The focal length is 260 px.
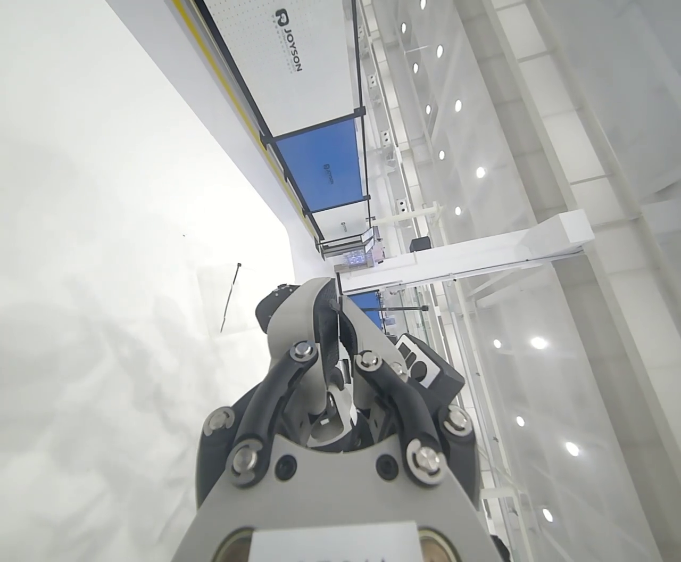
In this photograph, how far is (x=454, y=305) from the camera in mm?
4701

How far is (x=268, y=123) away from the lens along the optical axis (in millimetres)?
2159

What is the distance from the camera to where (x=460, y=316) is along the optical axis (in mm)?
4653

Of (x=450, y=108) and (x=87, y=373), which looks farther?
(x=450, y=108)

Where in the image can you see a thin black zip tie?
[229,297]

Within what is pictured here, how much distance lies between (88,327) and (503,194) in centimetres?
438.0

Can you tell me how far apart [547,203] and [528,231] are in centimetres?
45.8

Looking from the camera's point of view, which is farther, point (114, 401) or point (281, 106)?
point (281, 106)

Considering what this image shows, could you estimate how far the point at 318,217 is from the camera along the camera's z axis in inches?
130.99

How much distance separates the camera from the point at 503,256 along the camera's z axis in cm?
311.9

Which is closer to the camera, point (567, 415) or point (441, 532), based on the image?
point (441, 532)

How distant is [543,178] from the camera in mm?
2909

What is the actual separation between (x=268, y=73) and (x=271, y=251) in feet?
6.835

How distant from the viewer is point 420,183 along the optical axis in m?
4.781

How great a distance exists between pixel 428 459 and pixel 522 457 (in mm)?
5404

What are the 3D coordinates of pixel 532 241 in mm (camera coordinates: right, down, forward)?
(2338, -660, 2852)

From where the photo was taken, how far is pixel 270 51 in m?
1.714

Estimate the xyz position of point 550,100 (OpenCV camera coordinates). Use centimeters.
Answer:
(240.5, -221.5, 261.2)
